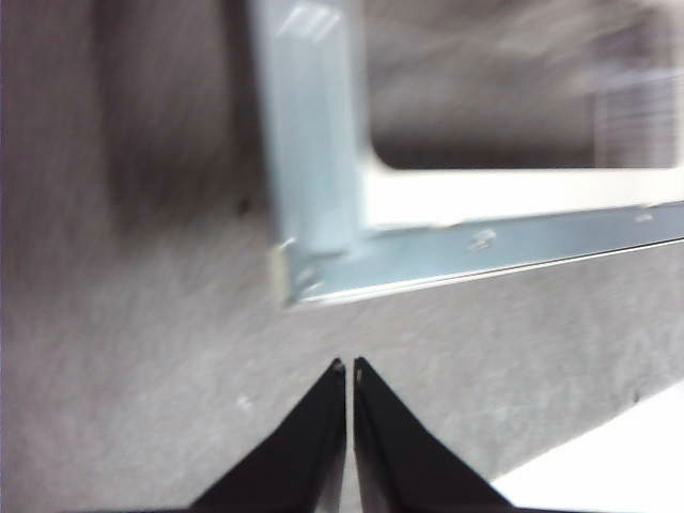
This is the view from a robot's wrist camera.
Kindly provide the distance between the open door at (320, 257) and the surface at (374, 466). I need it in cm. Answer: About 7.4 cm
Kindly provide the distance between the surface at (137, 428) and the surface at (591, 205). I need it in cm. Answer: About 21.0 cm
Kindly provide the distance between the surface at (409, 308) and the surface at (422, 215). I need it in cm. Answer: About 6.8 cm
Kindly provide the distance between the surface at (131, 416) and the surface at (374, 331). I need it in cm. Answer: About 10.0 cm
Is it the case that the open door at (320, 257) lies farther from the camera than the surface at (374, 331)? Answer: No
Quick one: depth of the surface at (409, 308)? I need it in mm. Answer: About 225 mm
